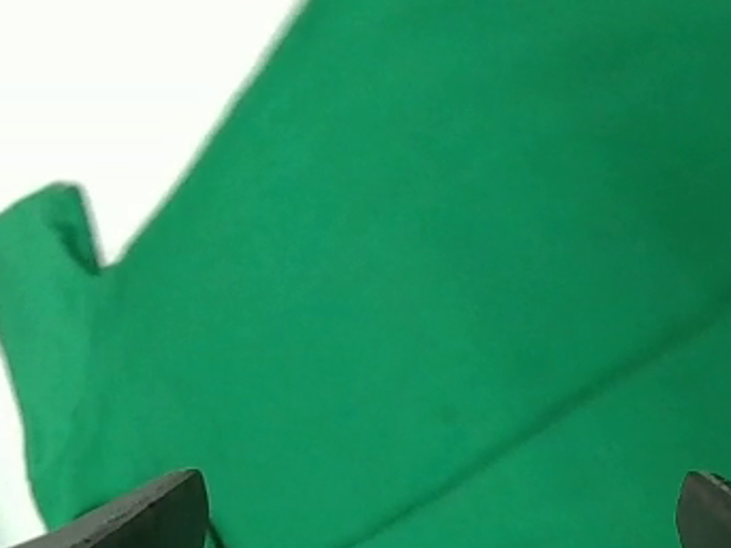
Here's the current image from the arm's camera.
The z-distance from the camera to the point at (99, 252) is 46.3 centimeters.
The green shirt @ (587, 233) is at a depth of 25.1 centimeters.
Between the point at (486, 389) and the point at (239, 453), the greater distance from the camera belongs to the point at (239, 453).
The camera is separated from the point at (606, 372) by 26.0 centimeters.
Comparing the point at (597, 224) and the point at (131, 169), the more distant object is the point at (131, 169).
